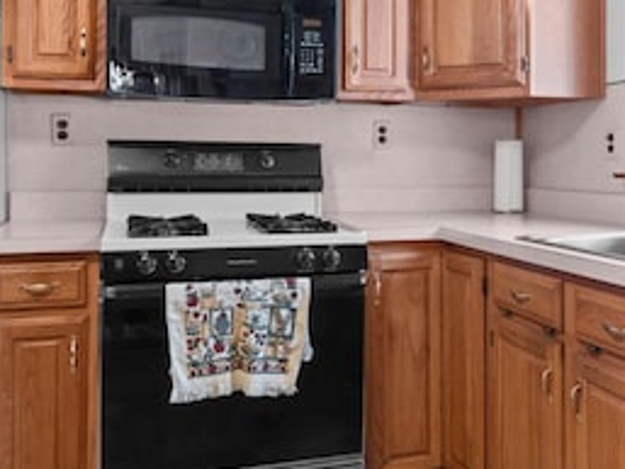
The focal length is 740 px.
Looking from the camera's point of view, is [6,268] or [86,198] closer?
[6,268]

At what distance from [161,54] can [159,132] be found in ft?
1.30

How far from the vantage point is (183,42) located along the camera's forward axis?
8.50 ft

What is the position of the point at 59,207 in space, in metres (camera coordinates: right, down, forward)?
(-0.92, -0.11, 2.86)

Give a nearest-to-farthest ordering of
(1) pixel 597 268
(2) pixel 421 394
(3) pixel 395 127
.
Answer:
1. (1) pixel 597 268
2. (2) pixel 421 394
3. (3) pixel 395 127

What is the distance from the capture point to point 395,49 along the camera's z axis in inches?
112

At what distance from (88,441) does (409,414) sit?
1008 millimetres

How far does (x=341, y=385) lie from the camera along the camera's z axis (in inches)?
93.7

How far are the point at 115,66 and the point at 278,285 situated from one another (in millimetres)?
946

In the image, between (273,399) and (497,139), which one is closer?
(273,399)

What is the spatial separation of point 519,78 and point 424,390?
45.6 inches

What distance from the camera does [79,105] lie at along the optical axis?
284 cm

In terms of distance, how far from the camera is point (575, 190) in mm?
2817

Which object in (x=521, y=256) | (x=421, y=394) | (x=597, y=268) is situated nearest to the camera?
(x=597, y=268)

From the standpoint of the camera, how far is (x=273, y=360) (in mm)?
2300

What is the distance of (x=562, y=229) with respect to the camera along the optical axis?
2.41 metres

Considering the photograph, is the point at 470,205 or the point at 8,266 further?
the point at 470,205

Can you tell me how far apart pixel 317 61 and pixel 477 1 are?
0.65 metres

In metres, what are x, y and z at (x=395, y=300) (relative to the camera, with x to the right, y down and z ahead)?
(0.28, 0.21, 2.49)

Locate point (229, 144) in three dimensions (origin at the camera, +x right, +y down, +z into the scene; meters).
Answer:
(-0.31, -0.35, 2.86)

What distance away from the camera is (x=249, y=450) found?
2.32 m

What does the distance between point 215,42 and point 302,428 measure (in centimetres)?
134

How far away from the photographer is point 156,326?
7.32ft
